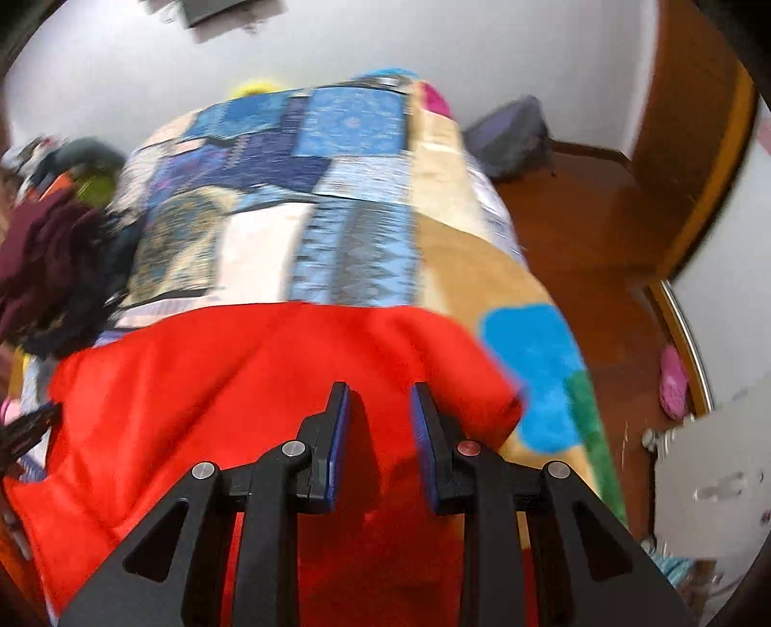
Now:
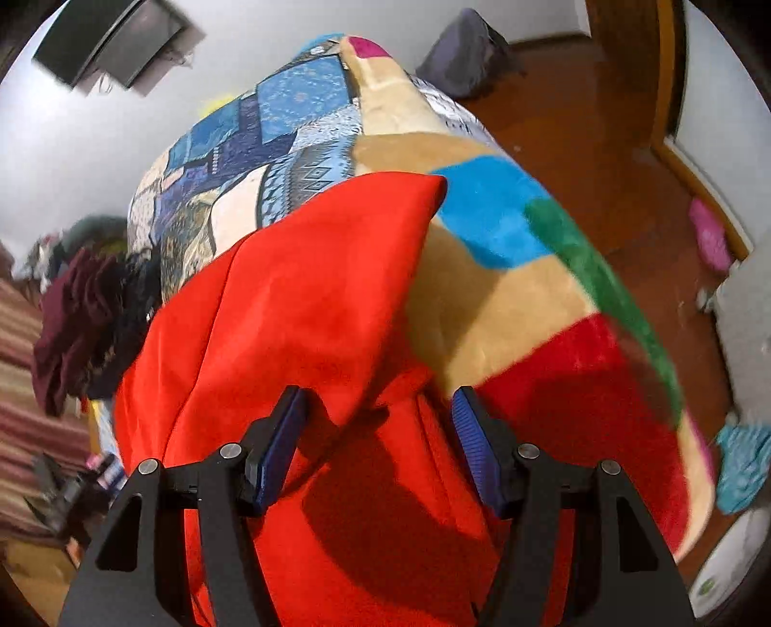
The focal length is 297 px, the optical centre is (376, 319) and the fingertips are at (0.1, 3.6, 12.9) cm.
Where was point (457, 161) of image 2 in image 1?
[518, 302]
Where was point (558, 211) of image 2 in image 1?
[589, 389]
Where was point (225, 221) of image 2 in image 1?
[241, 249]
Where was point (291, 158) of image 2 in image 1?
[343, 210]
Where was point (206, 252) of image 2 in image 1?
[205, 273]
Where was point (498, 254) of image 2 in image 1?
[541, 436]
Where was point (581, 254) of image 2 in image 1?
[600, 443]
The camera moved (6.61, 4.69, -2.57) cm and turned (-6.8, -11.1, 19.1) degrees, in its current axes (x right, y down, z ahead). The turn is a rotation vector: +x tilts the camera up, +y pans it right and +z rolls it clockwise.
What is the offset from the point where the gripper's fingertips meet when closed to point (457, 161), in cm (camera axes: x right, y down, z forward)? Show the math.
In image 1: (518, 302)
Lens distortion: large, but it mostly cancels out here
With the camera's turn undone = (518, 302) rotated by (6.8, 11.1, -19.1) degrees = (578, 199)
Parallax in x = 578 - 457 = 121 px
Pixels from centre = 578 - 376 = 202 px
Depth = (focal length * move right - pixels from centre * move ahead) / parallax = (297 * 6.61 - 202 * (-2.57)) / 121 = (1963.17 - (-519.14)) / 121 = 2482.31 / 121 = 20.5 cm
Right of the camera: about 6.4 cm
Down from the camera: about -12.5 cm
From the fingertips = (right, down, depth) - fingertips = (6.4, -12.5, 20.5) - (0.1, 3.6, 12.9) = (6.3, -16.1, 7.6) cm
If I closed now, would that point be between the fingertips? no
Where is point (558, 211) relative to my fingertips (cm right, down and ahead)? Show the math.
In image 1: (589, 389)
Lens distortion: too large to triangulate
Depth: about 16.4 cm
Right of the camera: about 12.3 cm
Down from the camera: about -7.3 cm
From the fingertips = (right, down, depth) - fingertips = (12.3, -7.3, 16.4) - (0.1, 3.6, 12.9) = (12.2, -10.9, 3.5) cm
If I closed now, would that point be between the fingertips? no
